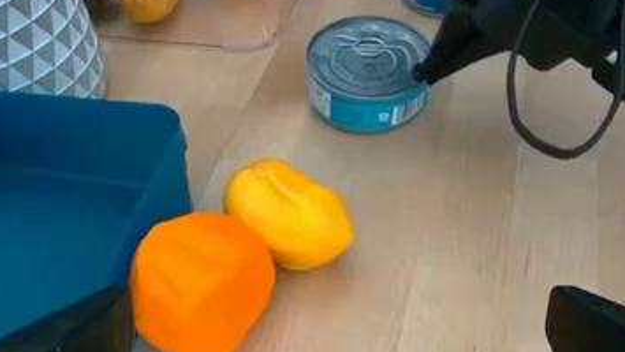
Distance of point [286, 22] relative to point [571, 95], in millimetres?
231 millimetres.
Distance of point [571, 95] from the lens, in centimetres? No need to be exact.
42 centimetres.
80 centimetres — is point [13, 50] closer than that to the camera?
Yes.
